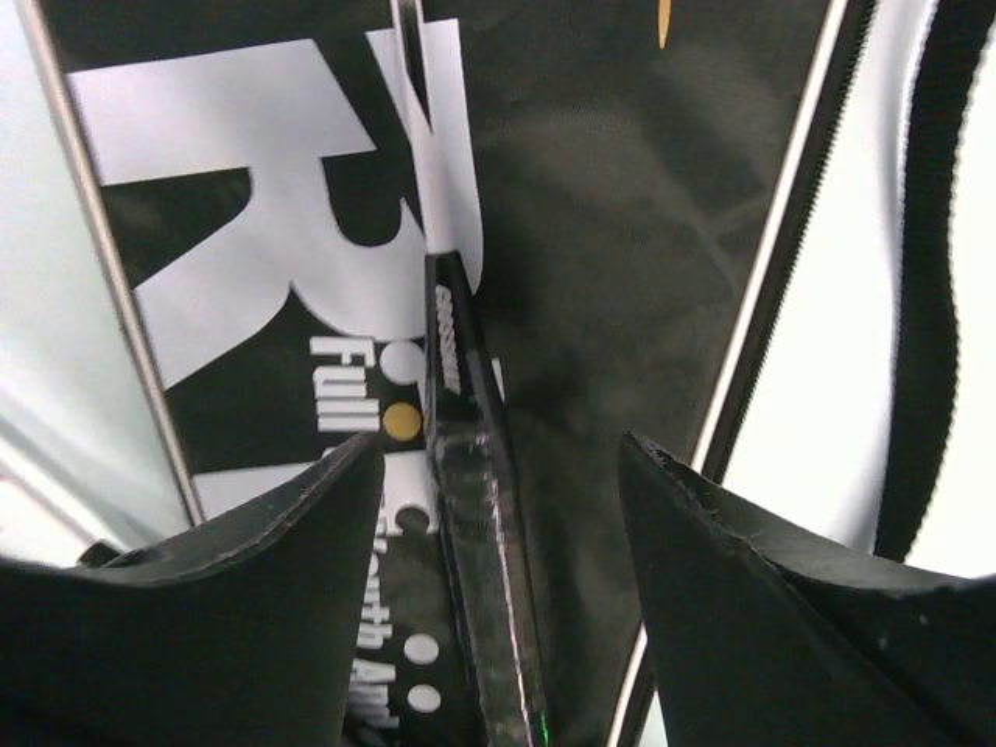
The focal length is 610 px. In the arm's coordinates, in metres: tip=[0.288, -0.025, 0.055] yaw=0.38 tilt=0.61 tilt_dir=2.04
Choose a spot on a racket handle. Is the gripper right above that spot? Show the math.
Racket handle: pixel (480, 537)
Spot straight below the gripper: (507, 410)
Offset right in the picture ~ -0.008 m
Offset up in the picture ~ -0.037 m
Picture right, in the arm's axes = (cos(yaw), sin(yaw)) = (cos(0.38), sin(0.38)) = (0.929, 0.371)
Picture up, in the arm's axes = (-sin(yaw), cos(yaw)) = (-0.371, 0.929)
Move = offset right * picture right + offset up * picture up = -0.008 * (0.929, 0.371) + (-0.037) * (-0.371, 0.929) = (0.006, -0.037) m
New position = tip + move = (0.288, -0.025) + (0.006, -0.037) = (0.294, -0.062) m
Length of the move = sqrt(0.006**2 + (-0.037)**2) = 0.037 m
Lined up (within 0.02 m)? 0.037 >= 0.02, so no
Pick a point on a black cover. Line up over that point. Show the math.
Black cover: pixel (623, 234)
Spot straight below the gripper: (507, 410)
Offset right in the picture ~ 0.032 m
Offset up in the picture ~ 0.050 m
Picture right, in the arm's axes = (cos(yaw), sin(yaw)) = (cos(0.38), sin(0.38)) = (0.929, 0.371)
Picture up, in the arm's axes = (-sin(yaw), cos(yaw)) = (-0.371, 0.929)
Move = offset right * picture right + offset up * picture up = 0.032 * (0.929, 0.371) + 0.050 * (-0.371, 0.929) = (0.011, 0.058) m
New position = tip + move = (0.288, -0.025) + (0.011, 0.058) = (0.299, 0.033) m
Length of the move = sqrt(0.011**2 + 0.058**2) = 0.059 m
Already lined up (within 0.02 m)? 0.059 >= 0.02, so no
